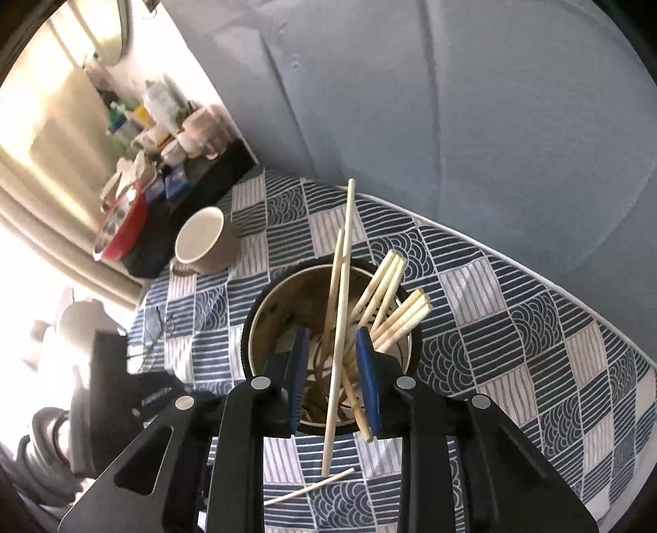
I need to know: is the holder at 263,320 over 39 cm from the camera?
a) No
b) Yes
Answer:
a
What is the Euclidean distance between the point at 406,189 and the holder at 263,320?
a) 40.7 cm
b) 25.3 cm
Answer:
b
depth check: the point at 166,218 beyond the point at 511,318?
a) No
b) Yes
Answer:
b
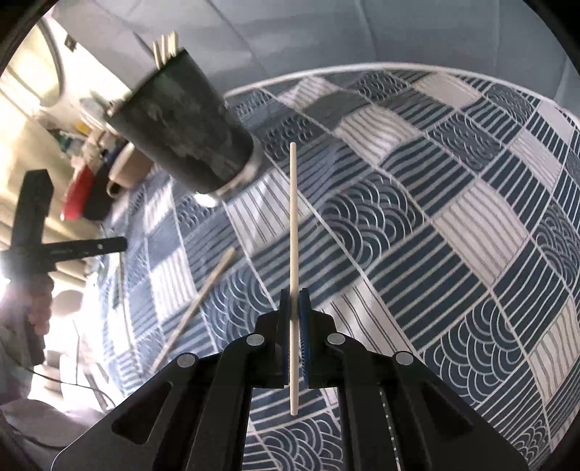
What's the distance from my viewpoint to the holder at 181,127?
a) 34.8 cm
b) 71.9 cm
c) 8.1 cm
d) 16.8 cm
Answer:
d
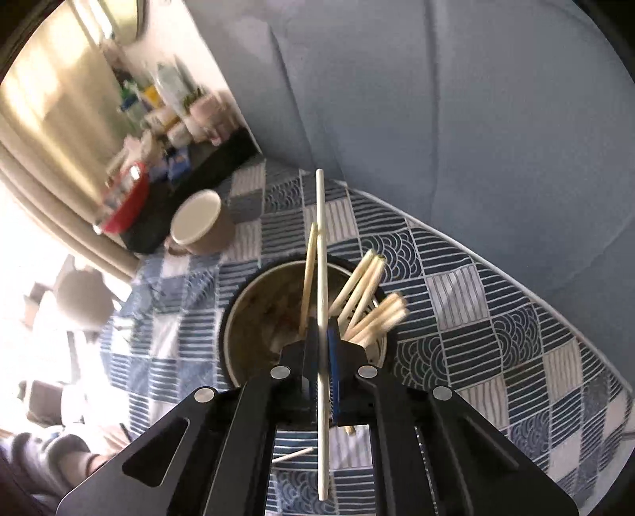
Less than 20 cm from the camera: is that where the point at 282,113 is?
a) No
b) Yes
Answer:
a
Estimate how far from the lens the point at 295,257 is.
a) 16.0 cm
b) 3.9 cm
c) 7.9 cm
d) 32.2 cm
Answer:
a
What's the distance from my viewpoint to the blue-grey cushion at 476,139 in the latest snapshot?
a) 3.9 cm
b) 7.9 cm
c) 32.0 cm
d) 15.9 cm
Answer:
d
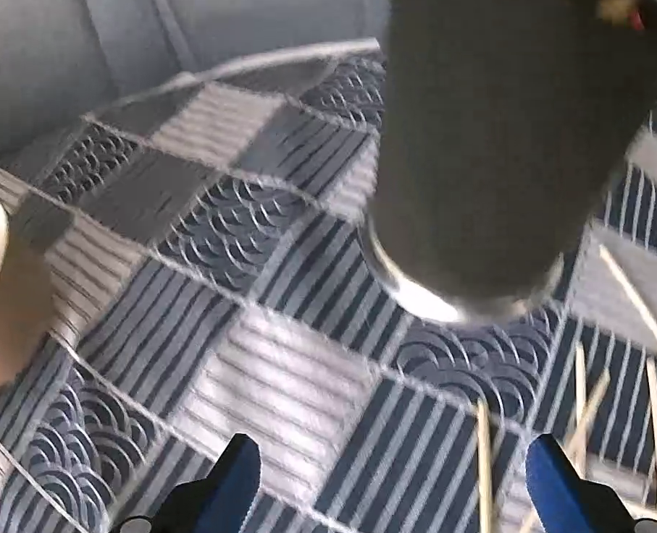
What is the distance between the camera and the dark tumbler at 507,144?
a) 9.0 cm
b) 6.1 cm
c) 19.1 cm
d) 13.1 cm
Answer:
d
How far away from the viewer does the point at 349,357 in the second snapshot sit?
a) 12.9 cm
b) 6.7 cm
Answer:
b
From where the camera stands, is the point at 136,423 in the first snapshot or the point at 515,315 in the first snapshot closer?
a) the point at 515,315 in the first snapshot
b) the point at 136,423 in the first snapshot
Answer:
b
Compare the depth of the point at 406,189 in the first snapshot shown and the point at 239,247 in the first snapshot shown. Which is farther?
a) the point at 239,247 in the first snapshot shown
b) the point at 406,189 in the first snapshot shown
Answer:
a
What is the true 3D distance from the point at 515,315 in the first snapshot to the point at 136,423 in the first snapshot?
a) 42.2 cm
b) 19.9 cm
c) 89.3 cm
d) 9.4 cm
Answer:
a
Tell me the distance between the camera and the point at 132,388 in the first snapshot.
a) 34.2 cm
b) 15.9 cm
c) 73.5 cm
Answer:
b
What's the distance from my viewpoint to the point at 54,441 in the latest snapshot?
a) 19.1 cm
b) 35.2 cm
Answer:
a
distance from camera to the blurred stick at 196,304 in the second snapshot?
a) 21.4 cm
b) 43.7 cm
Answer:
a
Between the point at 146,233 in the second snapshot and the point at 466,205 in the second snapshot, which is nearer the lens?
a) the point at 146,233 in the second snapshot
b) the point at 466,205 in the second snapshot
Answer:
b
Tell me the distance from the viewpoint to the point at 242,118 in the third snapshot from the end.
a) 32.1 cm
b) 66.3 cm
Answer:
a
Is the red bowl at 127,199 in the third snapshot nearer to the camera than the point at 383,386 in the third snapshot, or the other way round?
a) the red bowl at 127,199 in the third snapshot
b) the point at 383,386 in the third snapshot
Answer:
b
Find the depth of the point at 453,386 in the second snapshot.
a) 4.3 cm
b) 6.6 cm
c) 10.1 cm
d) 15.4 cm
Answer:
c
